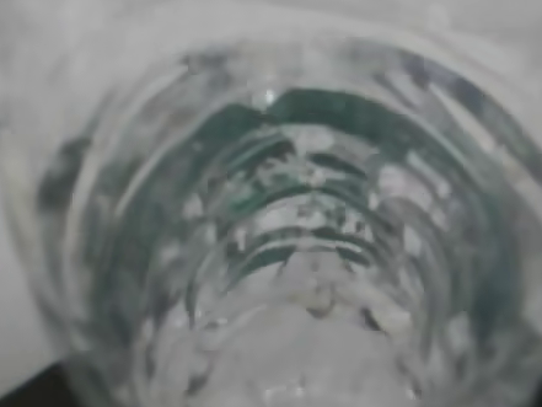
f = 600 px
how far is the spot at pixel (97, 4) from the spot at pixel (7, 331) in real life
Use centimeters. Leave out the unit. 19.4
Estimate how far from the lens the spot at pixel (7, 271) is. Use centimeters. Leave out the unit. 31.2
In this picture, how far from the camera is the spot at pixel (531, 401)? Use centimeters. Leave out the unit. 7.3
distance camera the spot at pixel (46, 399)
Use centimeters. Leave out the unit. 7.5
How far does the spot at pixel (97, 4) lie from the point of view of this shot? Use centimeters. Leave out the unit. 36.5
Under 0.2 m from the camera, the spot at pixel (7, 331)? nope
